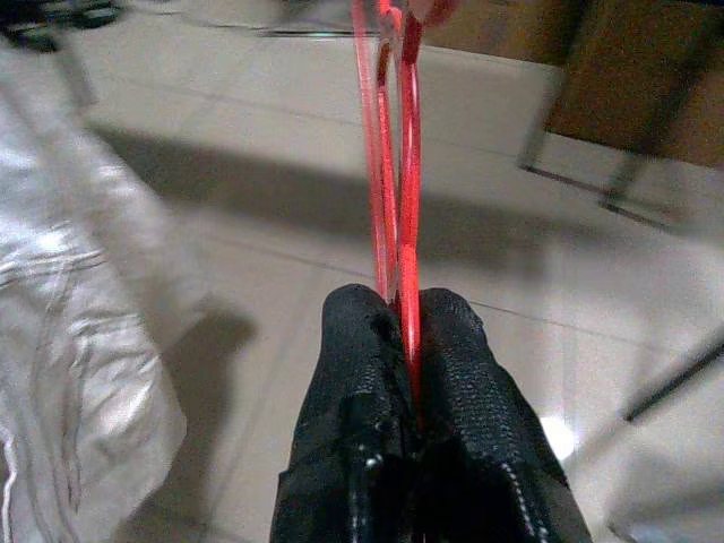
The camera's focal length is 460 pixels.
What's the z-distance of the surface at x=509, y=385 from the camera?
about 66 millimeters
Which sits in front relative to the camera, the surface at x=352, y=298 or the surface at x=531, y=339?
the surface at x=352, y=298
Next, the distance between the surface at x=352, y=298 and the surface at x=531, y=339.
about 915 millimeters
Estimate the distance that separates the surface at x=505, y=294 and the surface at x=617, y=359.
about 243 millimeters
